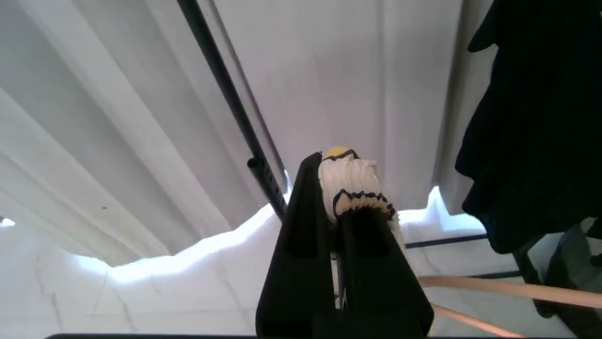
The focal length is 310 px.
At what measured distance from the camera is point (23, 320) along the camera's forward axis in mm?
1214

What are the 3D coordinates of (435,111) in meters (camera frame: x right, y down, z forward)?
(0.376, -0.163, 0.848)

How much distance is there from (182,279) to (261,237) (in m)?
0.349

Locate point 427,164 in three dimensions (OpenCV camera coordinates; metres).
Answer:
(0.423, -0.020, 1.011)

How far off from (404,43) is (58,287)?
5.287 feet

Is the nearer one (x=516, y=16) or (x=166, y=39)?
(x=516, y=16)

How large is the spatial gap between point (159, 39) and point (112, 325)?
3.558ft

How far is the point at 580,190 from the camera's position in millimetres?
521

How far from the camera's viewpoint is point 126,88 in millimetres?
772

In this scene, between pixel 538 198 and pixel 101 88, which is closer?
pixel 538 198

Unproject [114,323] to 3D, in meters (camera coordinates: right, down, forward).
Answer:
(-0.716, 0.591, 1.162)

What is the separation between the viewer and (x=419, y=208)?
1200 mm

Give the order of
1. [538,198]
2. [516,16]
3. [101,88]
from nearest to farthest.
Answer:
[516,16]
[538,198]
[101,88]

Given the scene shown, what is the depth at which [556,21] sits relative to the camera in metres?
0.426

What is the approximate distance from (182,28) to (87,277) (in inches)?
46.23

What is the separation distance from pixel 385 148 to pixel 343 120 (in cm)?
18.1

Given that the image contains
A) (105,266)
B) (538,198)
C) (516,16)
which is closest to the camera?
(516,16)

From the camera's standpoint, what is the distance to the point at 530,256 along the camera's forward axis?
1.001m

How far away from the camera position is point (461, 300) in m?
1.018

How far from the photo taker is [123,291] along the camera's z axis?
4.025 ft

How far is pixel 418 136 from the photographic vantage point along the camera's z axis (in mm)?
915

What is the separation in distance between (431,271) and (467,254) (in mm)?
147
